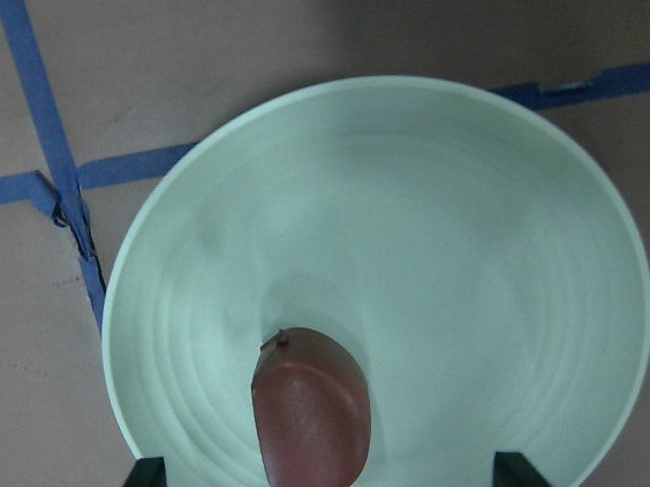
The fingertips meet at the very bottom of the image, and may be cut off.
> How far is the pale green plate at 408,218 displaced sideways from the gripper fingers?
Just about 3.3cm to the right.
> From the tips of the fingers, how far forward along the approach axis is the pale green plate at 408,218?
Close to 4.8cm.
